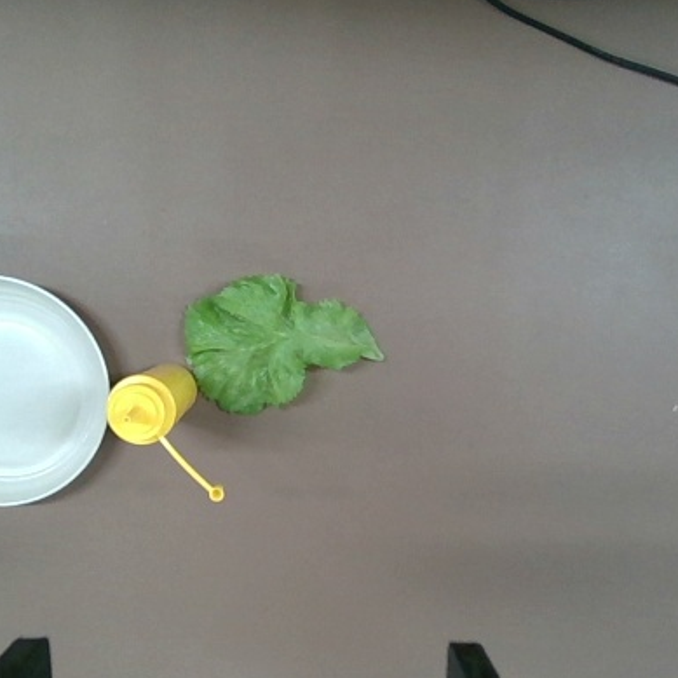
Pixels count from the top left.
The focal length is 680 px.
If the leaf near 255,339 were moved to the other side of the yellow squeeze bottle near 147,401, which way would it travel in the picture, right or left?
left
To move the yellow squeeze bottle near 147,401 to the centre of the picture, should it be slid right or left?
right
